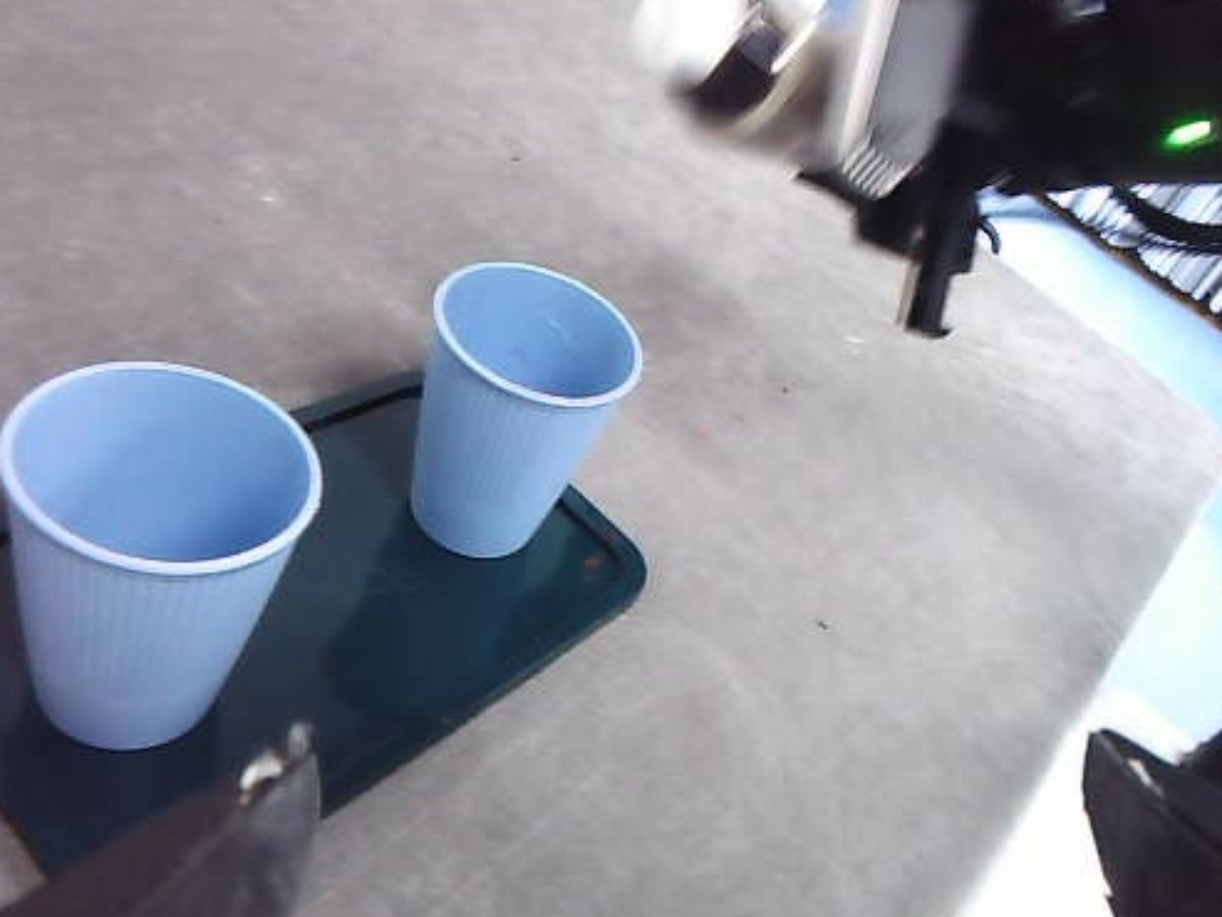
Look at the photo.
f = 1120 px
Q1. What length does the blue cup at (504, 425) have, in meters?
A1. 0.124 meters.

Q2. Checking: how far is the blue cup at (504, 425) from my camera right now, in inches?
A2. 16.8 inches.

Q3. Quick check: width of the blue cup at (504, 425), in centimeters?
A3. 7.1 centimeters.

